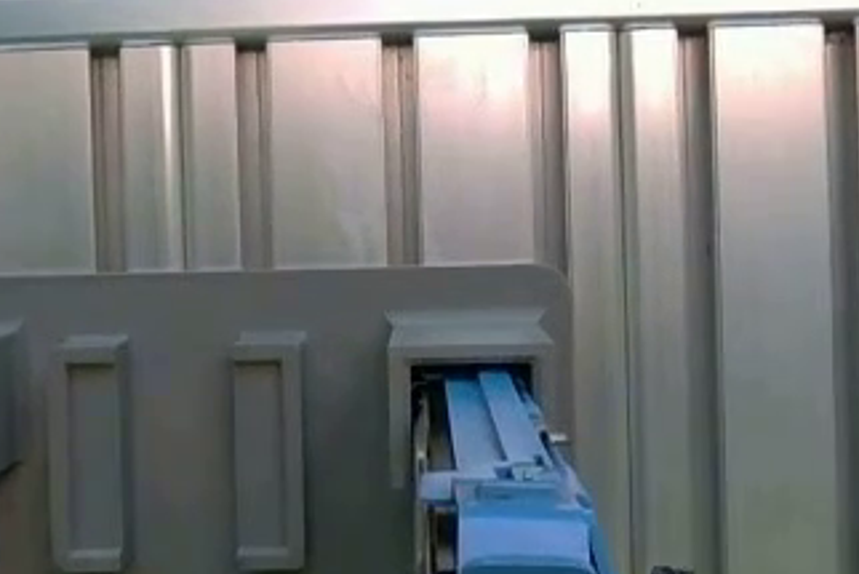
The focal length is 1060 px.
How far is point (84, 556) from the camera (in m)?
0.267
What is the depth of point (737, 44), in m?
0.284
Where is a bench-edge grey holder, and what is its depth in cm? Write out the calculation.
Location: (92, 383)
Edge pixels: (86, 338), (93, 573)
Size in the image = sqrt((93 - 86)^2 + (573 - 338)^2) = 235 px
Physical size: about 6.0 cm
Distance from the camera = focal length * physical size / size in the image = 1060 * 6.0 / 235 = 27.1 cm
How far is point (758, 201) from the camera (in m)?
0.284
